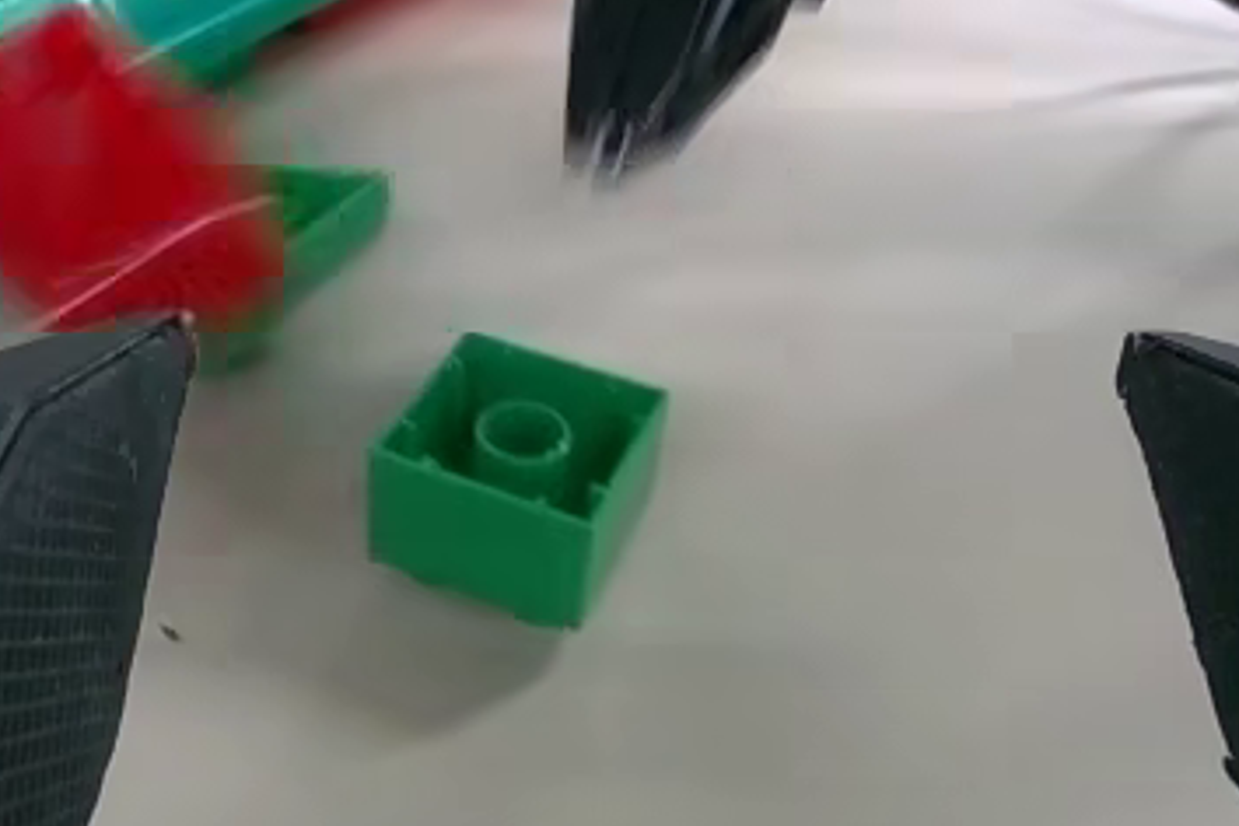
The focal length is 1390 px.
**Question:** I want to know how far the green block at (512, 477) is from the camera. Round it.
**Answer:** Estimated at 18 cm.

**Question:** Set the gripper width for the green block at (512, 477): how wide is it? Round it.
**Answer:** Around 3 cm across.

